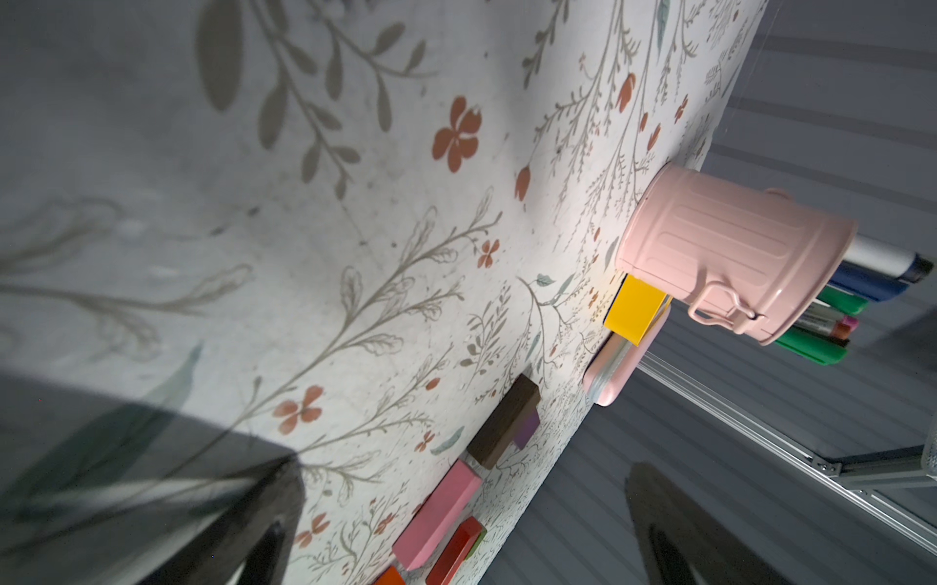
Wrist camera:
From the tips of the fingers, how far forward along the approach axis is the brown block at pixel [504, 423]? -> approx. 0.093 metres
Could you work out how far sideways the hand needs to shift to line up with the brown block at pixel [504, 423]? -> right by 0.024 metres
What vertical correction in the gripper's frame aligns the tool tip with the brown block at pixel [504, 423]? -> down by 0.080 metres
